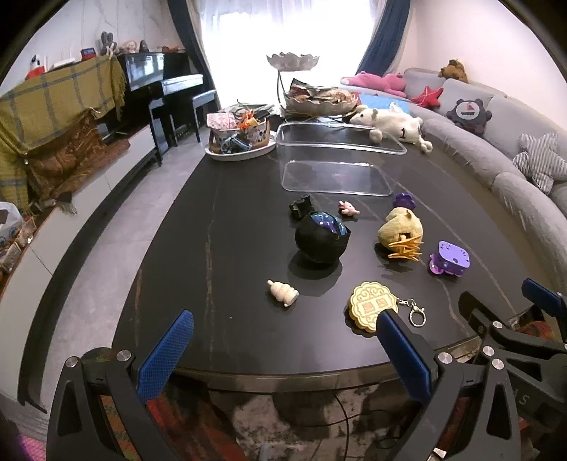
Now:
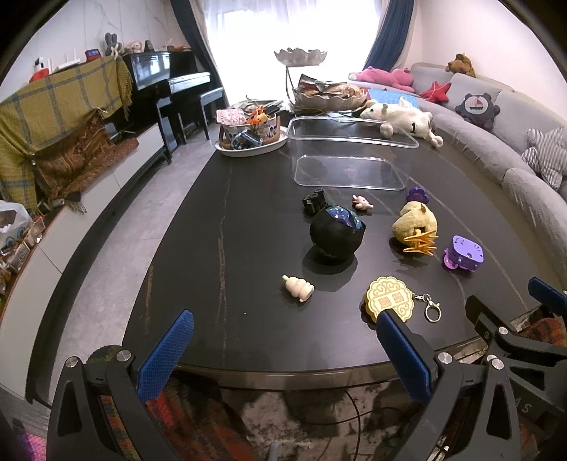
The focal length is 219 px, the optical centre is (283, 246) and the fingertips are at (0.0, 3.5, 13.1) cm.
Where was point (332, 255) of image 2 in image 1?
[317, 260]
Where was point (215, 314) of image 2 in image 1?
[203, 317]
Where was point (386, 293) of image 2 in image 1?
[370, 298]
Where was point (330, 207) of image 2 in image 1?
[315, 213]
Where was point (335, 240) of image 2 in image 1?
[320, 246]
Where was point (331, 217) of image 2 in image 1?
[316, 223]
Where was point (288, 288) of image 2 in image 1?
[272, 292]
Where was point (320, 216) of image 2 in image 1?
[305, 222]
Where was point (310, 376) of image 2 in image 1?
[301, 378]
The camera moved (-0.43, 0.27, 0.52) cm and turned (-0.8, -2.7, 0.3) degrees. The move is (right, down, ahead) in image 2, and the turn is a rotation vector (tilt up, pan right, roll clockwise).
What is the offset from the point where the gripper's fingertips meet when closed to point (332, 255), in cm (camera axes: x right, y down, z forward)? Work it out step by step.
In image 1: (317, 260)
Lens distortion: small
Without the rotation = (317, 260) rotated by (0.8, 2.7, -0.3) degrees = (328, 257)
Parallax in x = 328 - 332 = -4 px, too small to triangulate
Depth by eye ≈ 24.1 cm
Right of the camera = (x - centre x) · depth / focal length = (332 - 283) · 24.1 / 219 = 5.4 cm
Down from the camera = (y - centre y) · depth / focal length = (255 - 246) · 24.1 / 219 = 1.0 cm
From the fingertips = (right, down, depth) - fingertips = (5.4, 1.0, 24.1) - (0.0, 3.5, 13.1) = (5.4, -2.5, 11.0) cm
Is that point where the fingertips would close? no
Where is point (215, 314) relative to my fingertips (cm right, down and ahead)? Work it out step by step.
In image 1: (203, 317)
Lens distortion: small
Without the rotation = (203, 317) rotated by (0.8, 2.7, -0.3) degrees = (215, 313)
Parallax in y = 313 - 314 = -1 px, too small to triangulate
Depth by eye ≈ 22.6 cm
Right of the camera ≈ -7.5 cm
Down from the camera ≈ 7.4 cm
From the fingertips = (right, down, depth) - fingertips = (-7.5, 7.4, 22.6) - (0.0, 3.5, 13.1) = (-7.5, 3.9, 9.5) cm
Is that point where the fingertips would close? no
